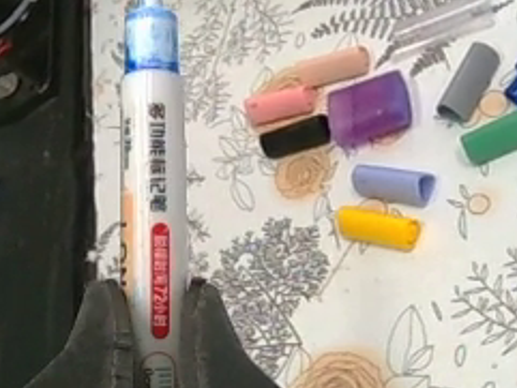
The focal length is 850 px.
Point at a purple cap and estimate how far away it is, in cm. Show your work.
Position in the image: (370, 110)
Endpoints: (330, 123), (409, 97)
Size in the image = √((409 − 330)² + (123 − 97)²) = 83 px
Physical size ≈ 3.3 cm
Depth = focal length × physical size ÷ size in the image = 850 × 3.3 ÷ 83 = 33.8 cm
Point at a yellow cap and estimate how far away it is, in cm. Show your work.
Position in the image: (359, 226)
Endpoints: (338, 220), (418, 236)
Size in the image = √((418 − 338)² + (236 − 220)²) = 82 px
Physical size ≈ 3.1 cm
Depth = focal length × physical size ÷ size in the image = 850 × 3.1 ÷ 82 = 32.1 cm
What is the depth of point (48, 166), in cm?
48.0
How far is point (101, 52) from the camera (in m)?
0.502
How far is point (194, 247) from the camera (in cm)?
37.9
